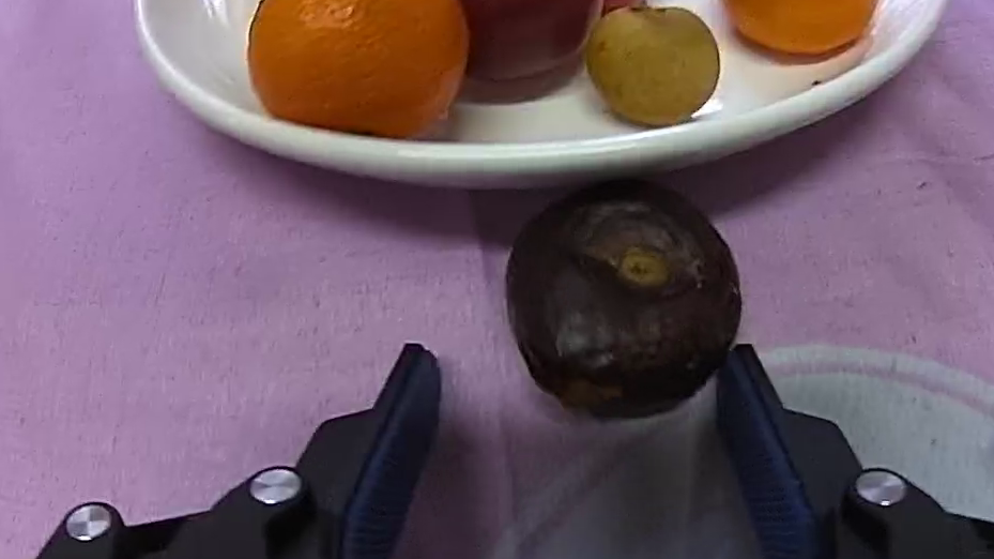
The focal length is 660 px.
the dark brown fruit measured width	1.6 inches
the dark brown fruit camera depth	4.1 inches
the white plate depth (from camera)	4.4 inches
